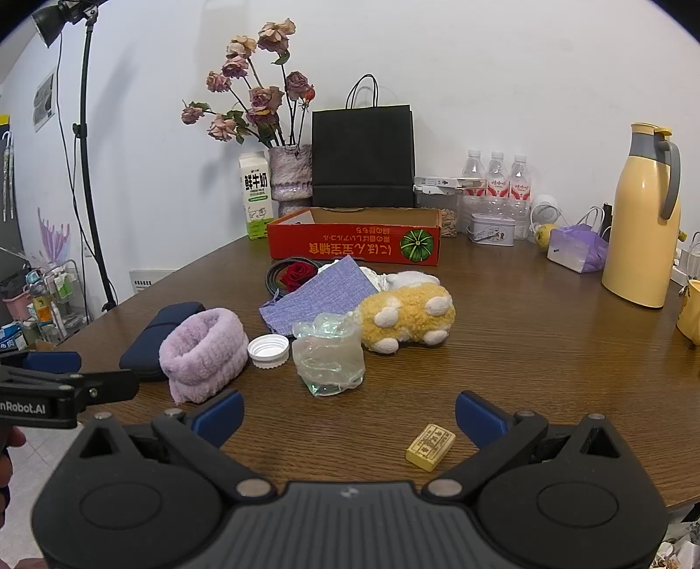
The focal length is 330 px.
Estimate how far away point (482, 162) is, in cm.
74.1
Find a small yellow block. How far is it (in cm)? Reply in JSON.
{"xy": [431, 445], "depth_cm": 19.9}
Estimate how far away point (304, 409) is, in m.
0.253
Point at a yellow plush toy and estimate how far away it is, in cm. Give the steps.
Position in the image: (419, 313)
Endpoints: (399, 288), (411, 341)
Size in pixels = √((411 - 399)² + (341 - 288)²) = 54 px
Real size ≈ 5.3 cm
Depth = focal length · real size / size in pixels = 330 · 5.3 / 54 = 32.4 cm
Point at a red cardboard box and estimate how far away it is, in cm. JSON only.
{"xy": [372, 233], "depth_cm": 55.8}
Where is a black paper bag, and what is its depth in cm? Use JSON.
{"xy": [363, 149], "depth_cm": 70.9}
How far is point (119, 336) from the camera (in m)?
0.368
